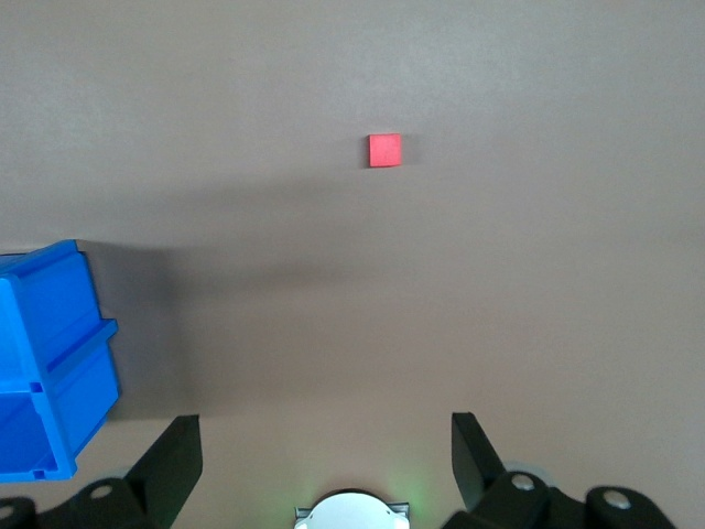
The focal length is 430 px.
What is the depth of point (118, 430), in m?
0.65
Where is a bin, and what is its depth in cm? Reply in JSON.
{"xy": [50, 365], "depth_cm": 47.1}
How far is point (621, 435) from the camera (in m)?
0.65
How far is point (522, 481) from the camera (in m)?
0.10
